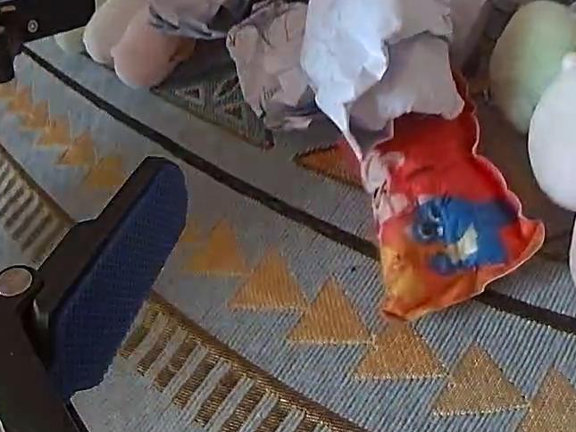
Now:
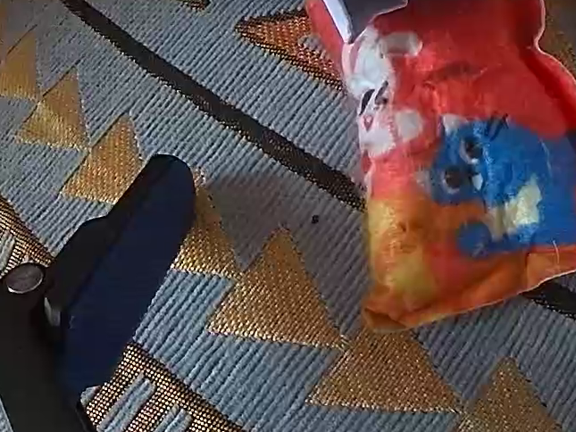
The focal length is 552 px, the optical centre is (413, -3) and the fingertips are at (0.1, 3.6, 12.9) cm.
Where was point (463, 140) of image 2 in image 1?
[430, 208]
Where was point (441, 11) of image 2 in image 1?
[416, 136]
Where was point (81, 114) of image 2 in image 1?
[194, 222]
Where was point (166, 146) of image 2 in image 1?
[254, 235]
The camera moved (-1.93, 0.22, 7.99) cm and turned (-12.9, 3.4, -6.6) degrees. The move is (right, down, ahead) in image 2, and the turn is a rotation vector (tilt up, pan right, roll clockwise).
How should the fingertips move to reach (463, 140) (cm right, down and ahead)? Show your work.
In image 1: (430, 208)
Lens distortion: small
Without the rotation = (430, 208) rotated by (12.9, -3.4, 6.6) degrees = (381, 74)
Shift in x = 381 − 463 = -82 px
Pixels from centre = 381 − 413 = -32 px
Depth = (focal length × move right − pixels from centre × move ahead) ÷ shift = (552 × (-1.93) − (-32) × 7.99) ÷ (-82) = (-1065.36 − (-255.68)) ÷ (-82) = -809.68 ÷ (-82) = 9.9 cm
Right of the camera = (x − centre x) × depth ÷ focal length = (463 − 413) × 9.9 ÷ 552 = 0.9 cm
Down from the camera = (y − centre y) × depth ÷ focal length = (140 − (-3)) × 9.9 ÷ 552 = 2.6 cm
From the fingertips = (right, down, depth) − fingertips = (0.9, 2.6, 9.9) − (0.1, 3.6, 12.9) = (0.8, -1.0, -3.0) cm
Between the fingers? maybe
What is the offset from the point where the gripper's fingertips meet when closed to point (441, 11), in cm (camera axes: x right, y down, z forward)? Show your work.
In image 1: (416, 136)
Lens distortion: small
Without the rotation = (416, 136) rotated by (12.9, -3.4, 6.6) degrees = (375, 7)
Shift in x = 375 − 441 = -66 px
Pixels from centre = 375 − 413 = -38 px
Depth = (focal length × move right − pixels from centre × move ahead) ÷ shift = (552 × (-1.93) − (-38) × 7.99) ÷ (-66) = (-1065.36 − (-303.62)) ÷ (-66) = -761.74 ÷ (-66) = 11.5 cm
Right of the camera = (x − centre x) × depth ÷ focal length = (441 − 413) × 11.5 ÷ 552 = 0.6 cm
Down from the camera = (y − centre y) × depth ÷ focal length = (11 − (-3)) × 11.5 ÷ 552 = 0.3 cm
From the fingertips = (right, down, depth) − fingertips = (0.6, 0.3, 11.5) − (0.1, 3.6, 12.9) = (0.5, -3.3, -1.4) cm
Between the fingers? no
